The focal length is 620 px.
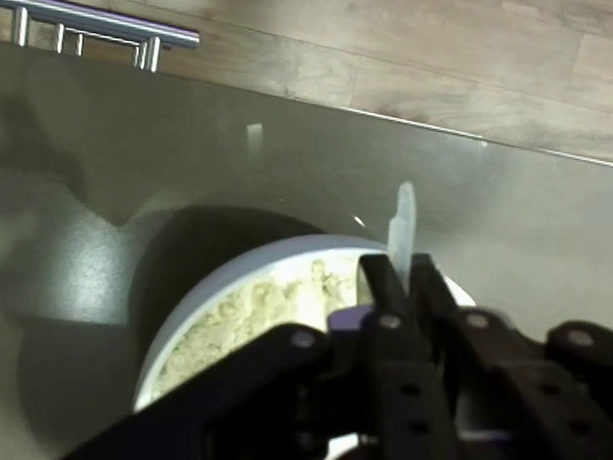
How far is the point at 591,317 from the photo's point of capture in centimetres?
36.8

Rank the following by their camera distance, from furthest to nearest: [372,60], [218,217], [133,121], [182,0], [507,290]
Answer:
[372,60], [182,0], [507,290], [218,217], [133,121]

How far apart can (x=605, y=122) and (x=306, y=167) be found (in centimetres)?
133.2

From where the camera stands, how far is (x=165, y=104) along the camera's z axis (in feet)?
0.90

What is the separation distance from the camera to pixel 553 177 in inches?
13.26

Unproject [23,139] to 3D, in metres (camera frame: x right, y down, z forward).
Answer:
(-0.120, -0.038, 0.261)

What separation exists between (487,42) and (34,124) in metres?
1.19

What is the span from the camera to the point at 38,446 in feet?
0.97

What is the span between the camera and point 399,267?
6.77 inches

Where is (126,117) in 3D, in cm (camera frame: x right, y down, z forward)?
(-7.9, -4.9, 27.1)

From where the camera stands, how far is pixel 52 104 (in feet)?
0.86

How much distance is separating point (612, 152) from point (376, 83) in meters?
0.61

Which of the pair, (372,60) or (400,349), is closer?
(400,349)

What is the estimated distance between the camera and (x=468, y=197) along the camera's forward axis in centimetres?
32.6

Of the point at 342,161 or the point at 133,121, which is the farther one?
the point at 342,161

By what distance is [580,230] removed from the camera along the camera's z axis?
1.149 ft

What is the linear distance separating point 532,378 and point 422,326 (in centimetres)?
4.4

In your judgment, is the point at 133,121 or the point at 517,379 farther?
the point at 133,121

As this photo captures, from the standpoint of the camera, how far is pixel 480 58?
129.4cm

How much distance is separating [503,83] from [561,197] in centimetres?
106.1

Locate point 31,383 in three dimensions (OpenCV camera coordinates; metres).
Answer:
(-0.129, 0.072, 0.288)

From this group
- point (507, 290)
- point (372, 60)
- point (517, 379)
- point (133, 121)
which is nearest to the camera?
point (517, 379)

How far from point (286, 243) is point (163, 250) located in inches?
2.46
